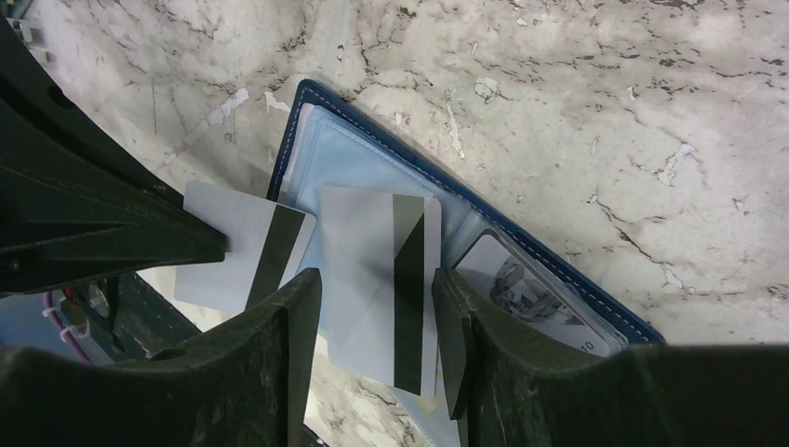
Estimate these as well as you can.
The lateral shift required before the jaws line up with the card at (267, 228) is 50 millimetres left.
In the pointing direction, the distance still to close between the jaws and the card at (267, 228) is 32 millimetres.
